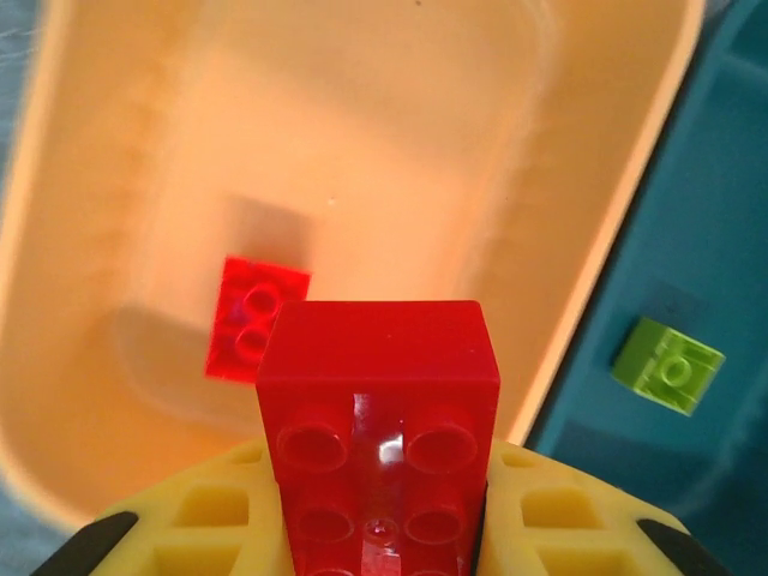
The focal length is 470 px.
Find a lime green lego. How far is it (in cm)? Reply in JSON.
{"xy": [670, 369], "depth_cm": 21.1}
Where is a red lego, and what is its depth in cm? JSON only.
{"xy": [379, 390], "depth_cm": 6.0}
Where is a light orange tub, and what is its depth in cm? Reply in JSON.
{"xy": [399, 149], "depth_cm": 19.1}
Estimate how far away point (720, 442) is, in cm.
24.6
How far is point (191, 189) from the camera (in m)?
0.183
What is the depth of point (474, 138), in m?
0.194
